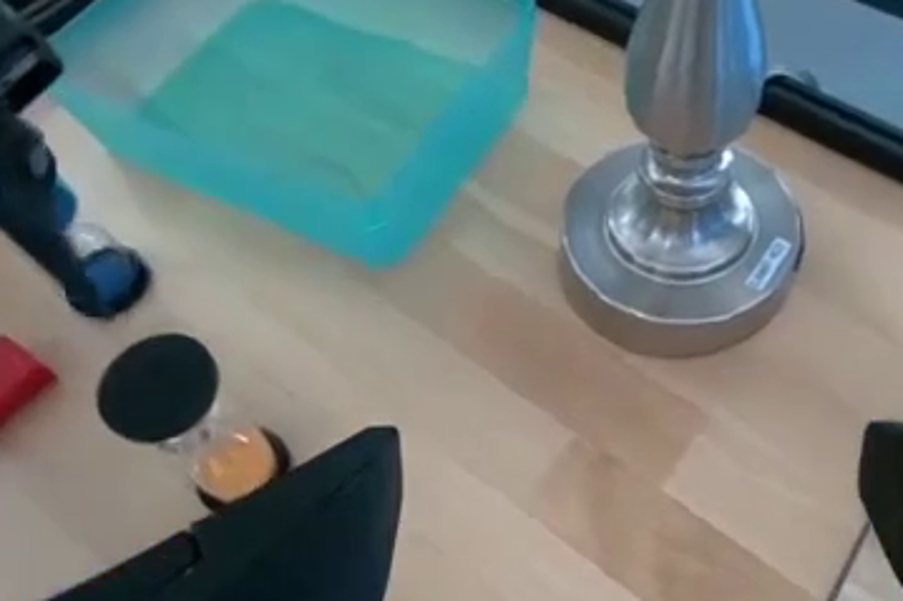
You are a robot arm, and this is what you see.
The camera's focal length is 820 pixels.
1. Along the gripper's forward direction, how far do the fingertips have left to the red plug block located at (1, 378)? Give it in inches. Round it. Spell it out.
eleven inches
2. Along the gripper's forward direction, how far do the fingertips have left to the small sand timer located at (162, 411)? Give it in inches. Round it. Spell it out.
seven inches
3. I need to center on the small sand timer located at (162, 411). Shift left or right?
left
